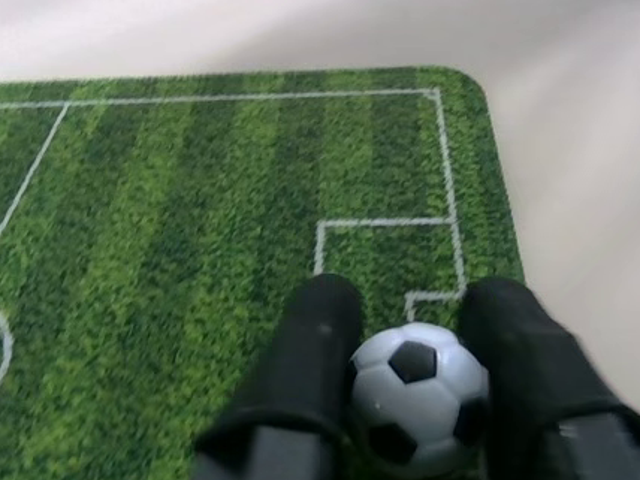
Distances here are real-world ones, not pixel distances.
Query: Calculate the distance from the spot at pixel column 12, row 153 to the spot at pixel column 459, row 385.
Result: around 15.4 centimeters
Query: Looking at this photo, what's the depth of the spot at pixel column 192, row 319?
Result: around 13.1 centimeters
Query: Is distance camera to the spot at pixel column 223, row 397 smaller than 9.1 centimeters?
Result: no
Query: Estimate the camera's range to the spot at pixel column 129, row 438.
Result: around 11.3 centimeters
Query: Judging from the image, how far is the spot at pixel column 129, row 438 from the spot at pixel column 192, row 319?
Result: around 2.8 centimeters
